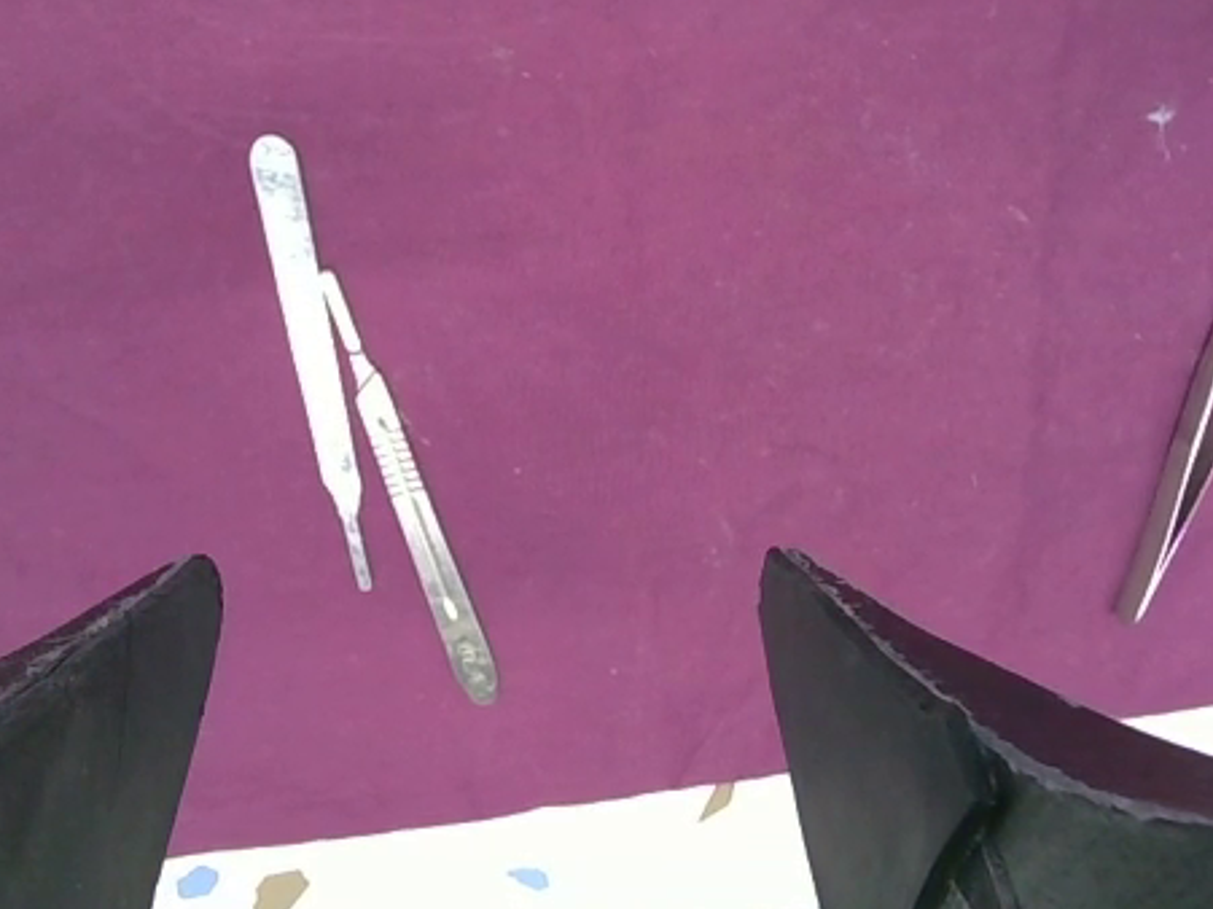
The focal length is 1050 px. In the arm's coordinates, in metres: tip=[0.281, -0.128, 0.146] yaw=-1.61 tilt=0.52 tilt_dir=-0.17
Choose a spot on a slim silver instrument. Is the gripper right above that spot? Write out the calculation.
Slim silver instrument: pixel (278, 181)
Going straight down, the gripper lands at: (474, 326)
Gap right in the picture: about -0.047 m
Gap up in the picture: about 0.037 m
Picture right, in the arm's axes = (cos(yaw), sin(yaw)) = (cos(-1.61), sin(-1.61)) = (-0.039, -0.999)
Picture up, in the arm's axes = (-sin(yaw), cos(yaw)) = (0.999, -0.039)
Move = gap right * picture right + gap up * picture up = -0.047 * (-0.039, -0.999) + 0.037 * (0.999, -0.039) = (0.039, 0.046) m
Goal = tip + move = (0.281, -0.128) + (0.039, 0.046) = (0.320, -0.082) m
Length of the move = sqrt(0.039^2 + 0.046^2) = 0.060 m
Lined up (within 0.02 m)? 0.060 >= 0.02, so no
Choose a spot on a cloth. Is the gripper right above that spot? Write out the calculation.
Cloth: pixel (792, 119)
Going straight down, the gripper lands at: (474, 326)
Gap right in the picture: about 0.079 m
Gap up in the picture: about 0.051 m
Picture right, in the arm's axes = (cos(yaw), sin(yaw)) = (cos(-1.61), sin(-1.61)) = (-0.039, -0.999)
Picture up, in the arm's axes = (-sin(yaw), cos(yaw)) = (0.999, -0.039)
Move = gap right * picture right + gap up * picture up = 0.079 * (-0.039, -0.999) + 0.051 * (0.999, -0.039) = (0.048, -0.081) m
Goal = tip + move = (0.281, -0.128) + (0.048, -0.081) = (0.329, -0.209) m
Length of the move = sqrt(0.048^2 + (-0.081)^2) = 0.094 m
Lined up (within 0.02 m)? 0.094 >= 0.02, so no
